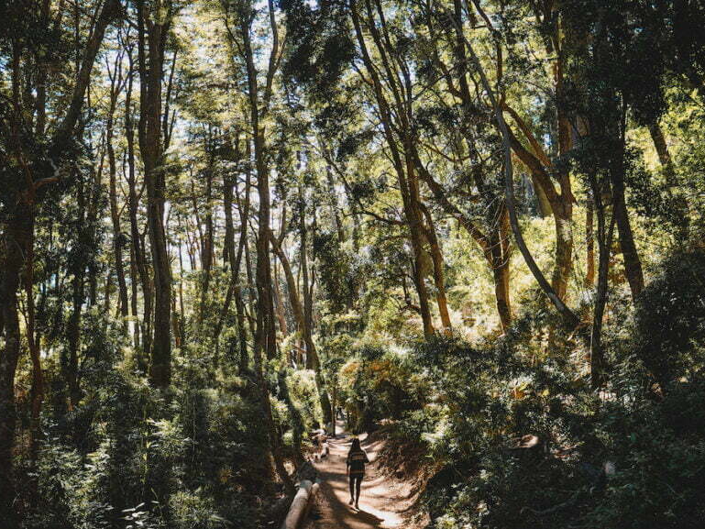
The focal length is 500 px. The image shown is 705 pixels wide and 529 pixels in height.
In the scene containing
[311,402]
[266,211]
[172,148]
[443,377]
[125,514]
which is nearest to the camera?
[125,514]

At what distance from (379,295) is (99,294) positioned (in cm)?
1919

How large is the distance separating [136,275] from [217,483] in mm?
17897

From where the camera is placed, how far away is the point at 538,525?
5.72 metres

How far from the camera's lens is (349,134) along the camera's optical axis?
1388 centimetres

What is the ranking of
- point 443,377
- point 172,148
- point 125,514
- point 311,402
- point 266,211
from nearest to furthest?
point 125,514 < point 443,377 < point 266,211 < point 172,148 < point 311,402

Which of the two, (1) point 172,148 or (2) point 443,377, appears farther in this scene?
(1) point 172,148

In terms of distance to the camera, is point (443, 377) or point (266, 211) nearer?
point (443, 377)

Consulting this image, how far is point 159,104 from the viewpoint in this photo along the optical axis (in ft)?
39.7

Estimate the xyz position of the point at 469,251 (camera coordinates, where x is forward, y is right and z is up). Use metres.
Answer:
(15.69, 3.61, 0.40)

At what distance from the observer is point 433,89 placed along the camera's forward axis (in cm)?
1384

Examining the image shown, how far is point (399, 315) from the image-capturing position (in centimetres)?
1711

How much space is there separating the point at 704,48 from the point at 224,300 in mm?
20266

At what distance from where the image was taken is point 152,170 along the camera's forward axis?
11604 mm

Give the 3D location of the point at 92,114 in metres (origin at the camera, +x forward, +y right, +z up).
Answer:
(15.55, -8.49, 4.91)

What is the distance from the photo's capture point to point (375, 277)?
47.6 ft

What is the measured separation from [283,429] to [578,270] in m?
10.3

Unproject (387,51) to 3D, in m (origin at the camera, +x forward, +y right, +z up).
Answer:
(13.99, 0.95, 5.96)

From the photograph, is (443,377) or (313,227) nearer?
(443,377)

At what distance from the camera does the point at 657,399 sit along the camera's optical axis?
609 cm

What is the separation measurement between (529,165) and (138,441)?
10433 millimetres

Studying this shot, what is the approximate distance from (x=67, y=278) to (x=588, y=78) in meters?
13.9

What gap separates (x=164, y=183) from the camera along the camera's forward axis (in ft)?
46.4
